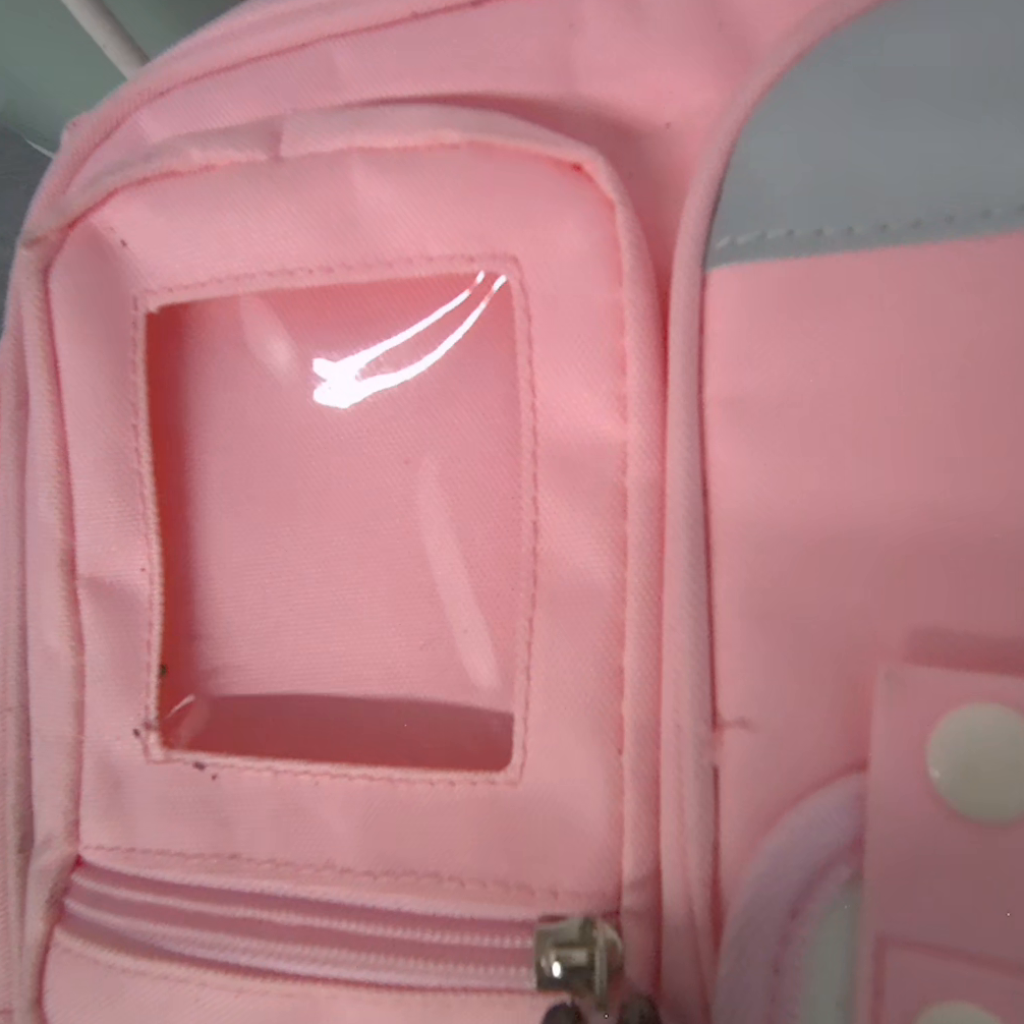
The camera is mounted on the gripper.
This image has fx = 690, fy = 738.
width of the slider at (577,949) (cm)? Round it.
1 cm
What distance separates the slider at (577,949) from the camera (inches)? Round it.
3 in
